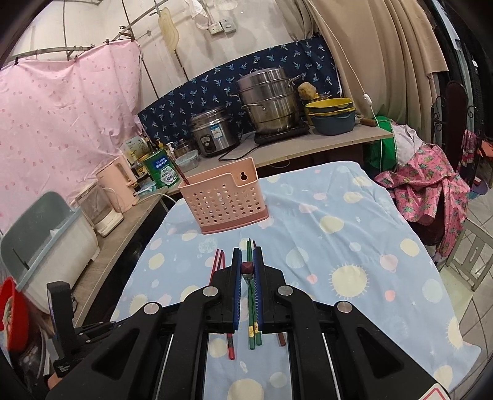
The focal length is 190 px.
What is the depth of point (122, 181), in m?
0.756
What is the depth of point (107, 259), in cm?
47.3
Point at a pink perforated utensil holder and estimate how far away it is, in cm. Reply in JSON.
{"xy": [223, 198], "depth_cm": 43.8}
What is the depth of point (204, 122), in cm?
95.3
